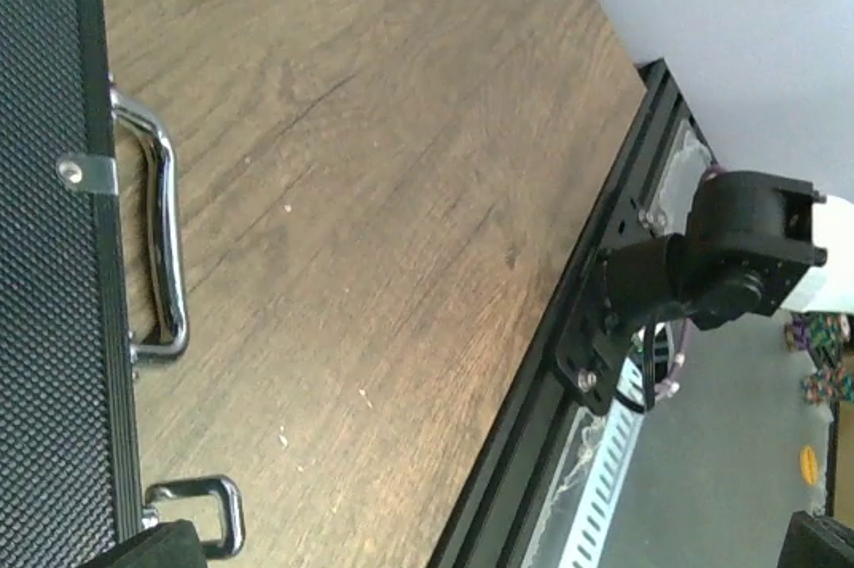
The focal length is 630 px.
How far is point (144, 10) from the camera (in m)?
0.264
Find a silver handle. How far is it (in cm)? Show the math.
Position in the image: (161, 347)
Edge pixels: (140, 103), (161, 363)
Apparent size = √((161 - 140)² + (363 - 103)²) = 261 px
Physical size ≈ 10.3 cm
Depth = focal length × physical size / apparent size = 630 × 10.3 / 261 = 24.9 cm
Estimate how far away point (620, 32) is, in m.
0.649
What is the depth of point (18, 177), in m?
0.168
